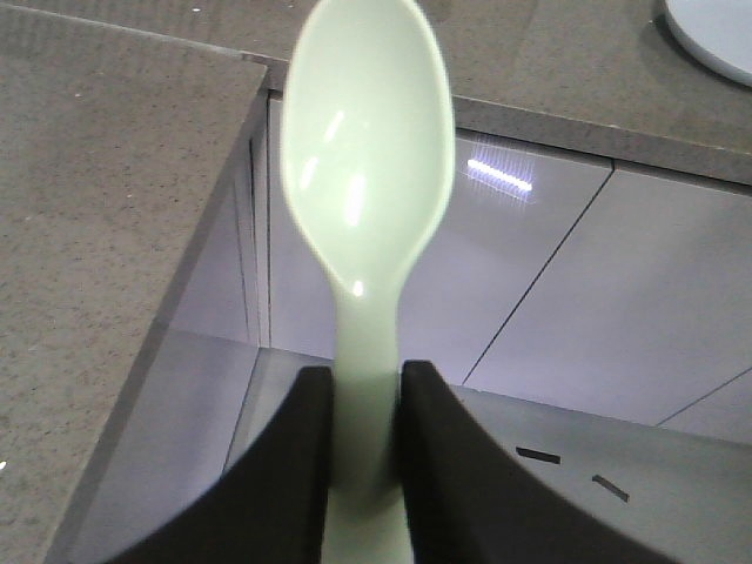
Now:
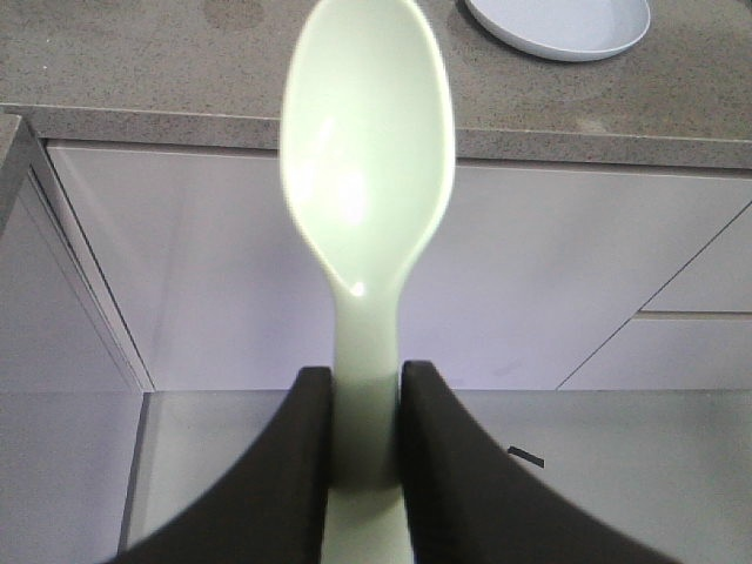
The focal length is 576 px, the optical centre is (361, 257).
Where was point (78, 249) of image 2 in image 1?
[257, 198]
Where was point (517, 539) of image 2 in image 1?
on the gripper
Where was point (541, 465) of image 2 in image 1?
[624, 500]
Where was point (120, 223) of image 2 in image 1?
hidden
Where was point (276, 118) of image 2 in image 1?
[481, 100]
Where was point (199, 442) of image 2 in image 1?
hidden
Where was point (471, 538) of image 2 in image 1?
on the gripper
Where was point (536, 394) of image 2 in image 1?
[629, 429]
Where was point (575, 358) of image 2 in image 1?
[687, 396]
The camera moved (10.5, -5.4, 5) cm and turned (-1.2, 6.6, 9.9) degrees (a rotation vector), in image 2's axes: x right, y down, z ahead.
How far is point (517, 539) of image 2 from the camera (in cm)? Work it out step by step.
In image 1: it moves with the camera, so can't triangulate
Depth ≈ 6.3 cm
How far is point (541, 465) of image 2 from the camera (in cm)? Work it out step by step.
In image 1: (624, 500)
Lens distortion: small
Without the rotation = (624, 500) rotated by (1.2, -6.6, -9.9) degrees = (580, 434)
Shift in x = 580 − 541 = 39 px
Pixels from centre = 580 − 361 = 219 px
Depth = (focal length × move right − pixels from centre × move ahead) / shift = (576 × 10.5 − 219 × 5) / 39 = (6048 − 1095) / 39 = 4953 / 39 = 127.0 cm
